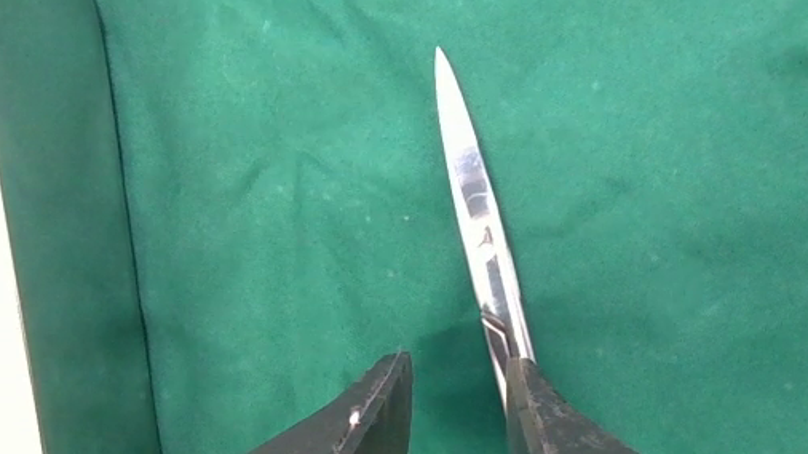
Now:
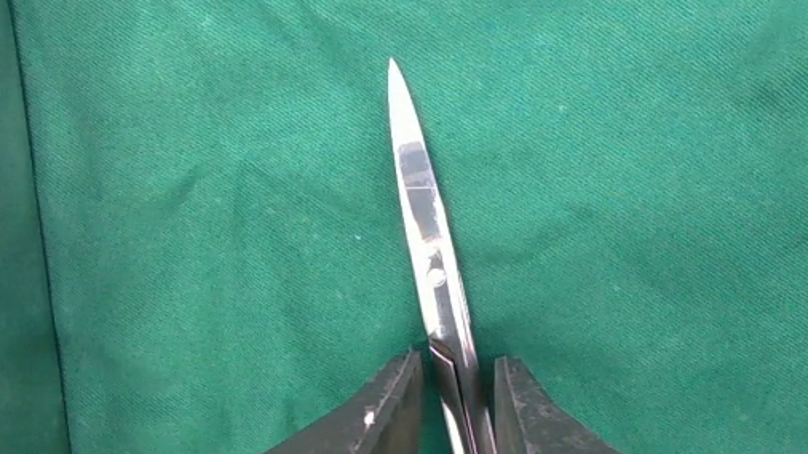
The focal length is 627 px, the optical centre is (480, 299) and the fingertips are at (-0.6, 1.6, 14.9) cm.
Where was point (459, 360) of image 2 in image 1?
[510, 331]
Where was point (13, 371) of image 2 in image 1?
[106, 350]
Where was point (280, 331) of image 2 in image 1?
[337, 308]
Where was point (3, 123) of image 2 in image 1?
[94, 129]
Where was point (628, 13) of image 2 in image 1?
out of view
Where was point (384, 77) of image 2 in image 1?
[427, 66]
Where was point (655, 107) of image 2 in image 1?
[687, 80]
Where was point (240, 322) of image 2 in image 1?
[301, 300]
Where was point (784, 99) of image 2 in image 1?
out of view
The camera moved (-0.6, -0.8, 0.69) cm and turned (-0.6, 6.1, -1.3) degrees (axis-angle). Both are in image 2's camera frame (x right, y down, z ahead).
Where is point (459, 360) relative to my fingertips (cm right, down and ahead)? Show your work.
Match in image 1: (510, 331)
Lens distortion: small
With the camera's turn undone = (510, 331) rotated by (0.6, -6.1, 1.3) degrees = (443, 324)
Parallax in y = 324 - 360 = -36 px
Pixels from centre = 324 - 299 = 25 px
Depth = (focal length * move down - pixels from centre * move ahead) / parallax = (627 * (-0.8) - 25 * 0.69) / (-36) = (-501.6 - 17.25) / (-36) = -518.85 / (-36) = 14.4 cm
Right of the camera = (x - centre x) * depth / focal length = (459 - 480) * 14.4 / 627 = -0.5 cm
Down from the camera = (y - centre y) * depth / focal length = (360 - 299) * 14.4 / 627 = 1.4 cm
From the fingertips = (right, down, depth) - fingertips = (-0.5, 1.4, 14.4) - (-0.6, 1.6, 14.9) = (0.1, -0.2, -0.5) cm
Between the fingers? yes
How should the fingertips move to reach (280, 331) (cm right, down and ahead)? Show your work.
Match in image 1: (337, 308)
Lens distortion: small
With the camera's turn undone = (337, 308) rotated by (0.6, -6.1, 1.3) degrees = (265, 297)
Parallax in y = 297 - 331 = -34 px
Pixels from centre = 297 - 299 = -2 px
Depth = (focal length * move down - pixels from centre * move ahead) / parallax = (627 * (-0.8) - (-2) * 0.69) / (-34) = (-501.6 - (-1.38)) / (-34) = -500.22 / (-34) = 14.7 cm
Right of the camera = (x - centre x) * depth / focal length = (280 - 480) * 14.7 / 627 = -4.7 cm
Down from the camera = (y - centre y) * depth / focal length = (331 - 299) * 14.7 / 627 = 0.8 cm
From the fingertips = (right, down, depth) - fingertips = (-4.7, 0.8, 14.7) - (-0.6, 1.6, 14.9) = (-4.1, -0.8, -0.2) cm
Between the fingers? maybe
